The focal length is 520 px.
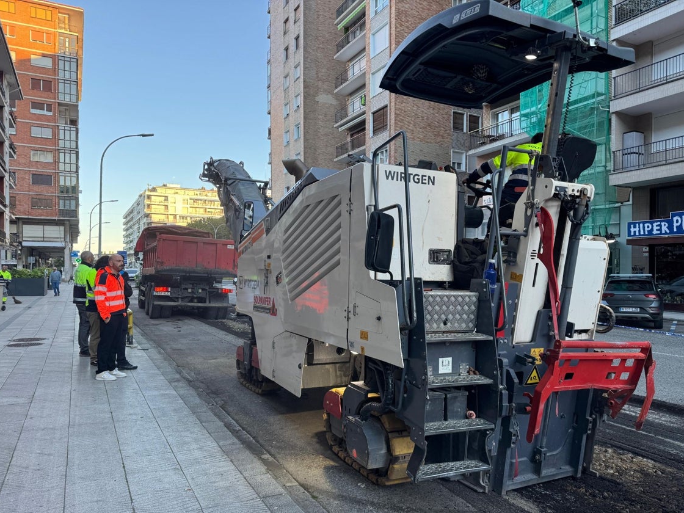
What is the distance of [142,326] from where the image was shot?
47.2 ft

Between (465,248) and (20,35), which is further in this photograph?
(20,35)

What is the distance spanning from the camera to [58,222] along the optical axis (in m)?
64.4

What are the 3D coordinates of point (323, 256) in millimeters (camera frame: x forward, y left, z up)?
(4429, 152, -2)

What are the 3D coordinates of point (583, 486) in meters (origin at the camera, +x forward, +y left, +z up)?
(3.89, -1.81, -1.73)

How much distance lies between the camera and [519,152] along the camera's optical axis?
157 inches

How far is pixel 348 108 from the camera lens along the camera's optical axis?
121 feet

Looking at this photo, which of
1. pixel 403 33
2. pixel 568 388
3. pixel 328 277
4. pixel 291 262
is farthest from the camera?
pixel 403 33

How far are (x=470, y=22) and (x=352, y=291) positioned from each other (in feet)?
6.79

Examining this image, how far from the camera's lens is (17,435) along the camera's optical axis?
4862mm

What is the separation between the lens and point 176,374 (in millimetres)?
7740

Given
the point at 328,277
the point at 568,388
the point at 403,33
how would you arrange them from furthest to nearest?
the point at 403,33 > the point at 328,277 > the point at 568,388

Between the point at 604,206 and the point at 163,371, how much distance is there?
21244 millimetres

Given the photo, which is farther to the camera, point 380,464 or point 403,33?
point 403,33

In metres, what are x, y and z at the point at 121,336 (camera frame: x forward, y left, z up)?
(7.69, 3.22, -1.17)

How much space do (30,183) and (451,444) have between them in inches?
2788

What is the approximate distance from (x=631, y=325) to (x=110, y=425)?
14763mm

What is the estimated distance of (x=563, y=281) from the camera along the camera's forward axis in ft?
12.6

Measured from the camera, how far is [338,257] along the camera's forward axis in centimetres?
415

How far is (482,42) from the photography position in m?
4.01

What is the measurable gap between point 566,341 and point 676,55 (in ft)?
70.7

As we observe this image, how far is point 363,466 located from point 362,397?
1.89 feet

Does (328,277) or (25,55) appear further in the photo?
(25,55)
